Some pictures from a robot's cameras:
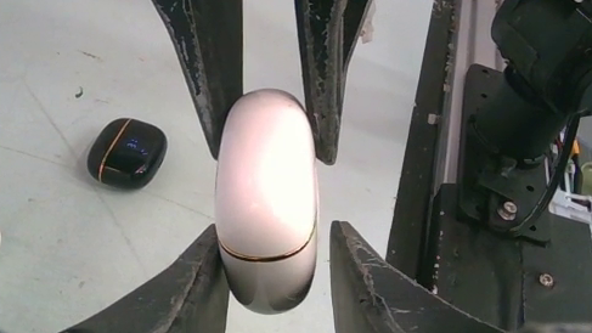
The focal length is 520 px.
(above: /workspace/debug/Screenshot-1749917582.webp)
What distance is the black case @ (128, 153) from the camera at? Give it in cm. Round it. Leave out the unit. 34
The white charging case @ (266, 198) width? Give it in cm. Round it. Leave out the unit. 2
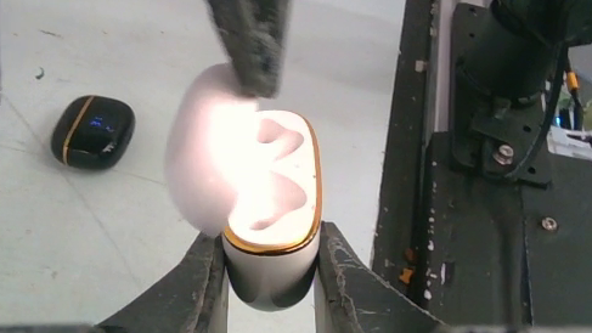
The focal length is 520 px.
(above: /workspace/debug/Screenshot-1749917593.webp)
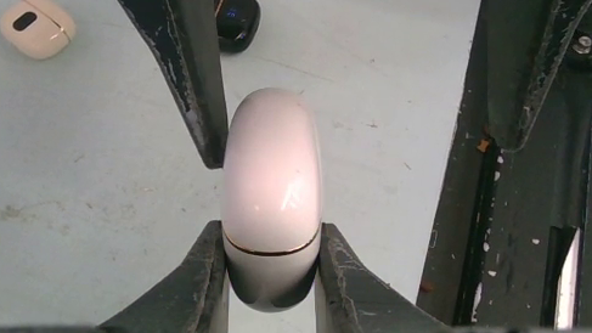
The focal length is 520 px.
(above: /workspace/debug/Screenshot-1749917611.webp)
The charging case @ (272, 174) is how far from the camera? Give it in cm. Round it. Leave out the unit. 11
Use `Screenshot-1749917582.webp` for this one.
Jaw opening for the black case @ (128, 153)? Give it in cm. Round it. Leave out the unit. 4
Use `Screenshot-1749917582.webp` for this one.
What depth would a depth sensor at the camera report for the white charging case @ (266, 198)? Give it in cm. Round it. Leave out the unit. 11
